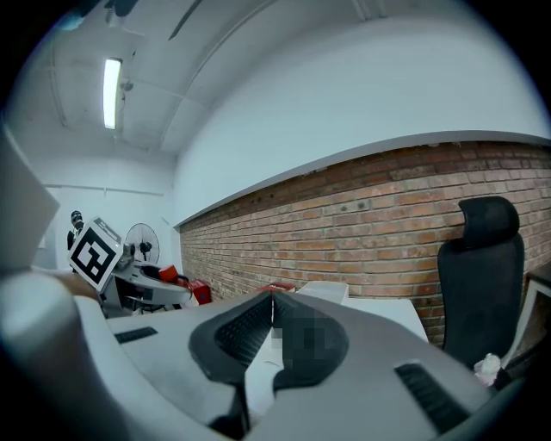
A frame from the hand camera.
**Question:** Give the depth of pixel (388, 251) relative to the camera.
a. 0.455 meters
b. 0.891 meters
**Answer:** a

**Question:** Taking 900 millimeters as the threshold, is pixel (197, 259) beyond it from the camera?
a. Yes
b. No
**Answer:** a

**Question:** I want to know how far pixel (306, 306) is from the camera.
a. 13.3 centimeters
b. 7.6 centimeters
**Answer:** b

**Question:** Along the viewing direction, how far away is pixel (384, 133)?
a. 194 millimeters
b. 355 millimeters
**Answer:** b

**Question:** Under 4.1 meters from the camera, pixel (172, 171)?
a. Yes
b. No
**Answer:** a

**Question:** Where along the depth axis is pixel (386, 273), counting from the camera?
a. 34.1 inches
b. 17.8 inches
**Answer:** b

